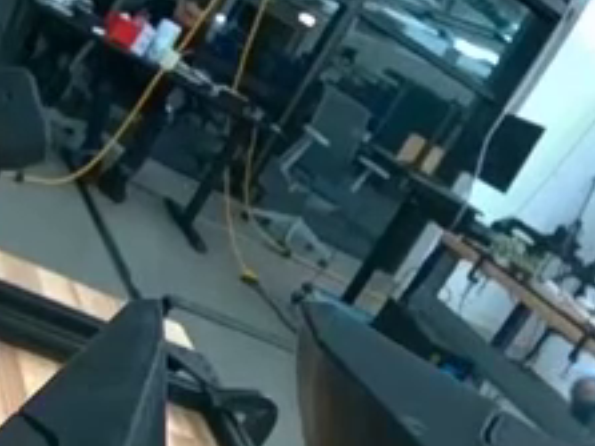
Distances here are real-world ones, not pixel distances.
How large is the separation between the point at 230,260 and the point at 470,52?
1868 millimetres

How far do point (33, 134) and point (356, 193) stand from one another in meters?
4.752

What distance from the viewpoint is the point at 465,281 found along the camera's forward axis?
4.106 meters

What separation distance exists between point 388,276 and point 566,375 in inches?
53.59

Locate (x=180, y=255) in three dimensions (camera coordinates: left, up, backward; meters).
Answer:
(0.632, -0.164, -4.561)

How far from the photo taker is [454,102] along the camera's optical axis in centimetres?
526.8

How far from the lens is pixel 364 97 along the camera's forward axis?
514.5cm

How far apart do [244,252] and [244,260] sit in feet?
0.555

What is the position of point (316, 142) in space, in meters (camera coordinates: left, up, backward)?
(-0.089, 0.474, -5.126)

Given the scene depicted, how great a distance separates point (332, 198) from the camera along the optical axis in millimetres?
5206

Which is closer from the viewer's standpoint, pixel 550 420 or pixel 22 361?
pixel 22 361

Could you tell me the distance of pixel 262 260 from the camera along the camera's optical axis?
5.355 meters

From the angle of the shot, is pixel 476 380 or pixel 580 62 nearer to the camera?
pixel 476 380

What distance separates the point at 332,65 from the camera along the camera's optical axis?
196.56 inches

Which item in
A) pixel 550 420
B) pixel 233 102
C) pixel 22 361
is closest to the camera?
pixel 22 361

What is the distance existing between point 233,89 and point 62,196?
1.147 meters

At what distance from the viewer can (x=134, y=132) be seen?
472.1 centimetres

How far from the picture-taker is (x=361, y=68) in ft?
16.690

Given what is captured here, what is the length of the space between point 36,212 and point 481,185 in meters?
2.189

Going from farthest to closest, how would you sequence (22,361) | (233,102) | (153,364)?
(233,102) → (22,361) → (153,364)

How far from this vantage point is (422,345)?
377.8 centimetres

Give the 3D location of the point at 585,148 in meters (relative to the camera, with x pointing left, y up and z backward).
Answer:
(-1.605, 0.435, -5.185)

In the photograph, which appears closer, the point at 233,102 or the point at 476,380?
the point at 476,380
